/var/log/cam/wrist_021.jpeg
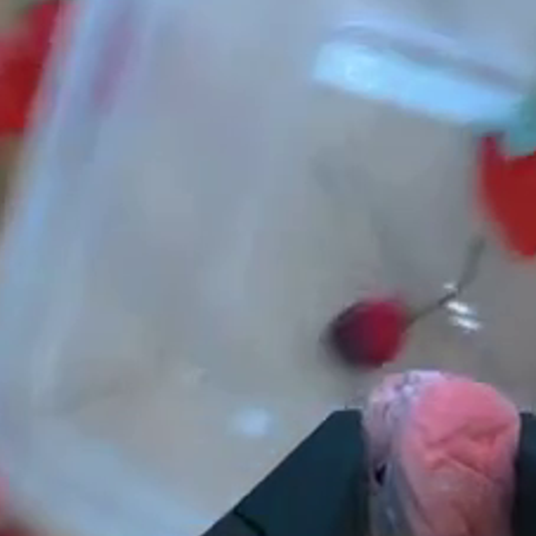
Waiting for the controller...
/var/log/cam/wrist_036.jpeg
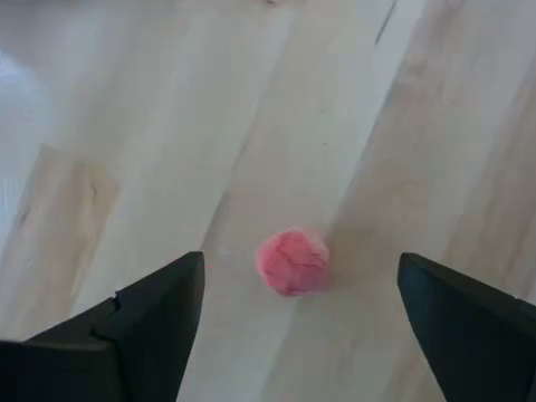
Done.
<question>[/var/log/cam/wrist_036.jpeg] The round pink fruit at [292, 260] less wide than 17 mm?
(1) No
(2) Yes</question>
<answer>(1) No</answer>
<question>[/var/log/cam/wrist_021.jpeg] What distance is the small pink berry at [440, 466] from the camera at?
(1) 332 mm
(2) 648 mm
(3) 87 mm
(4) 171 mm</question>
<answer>(3) 87 mm</answer>
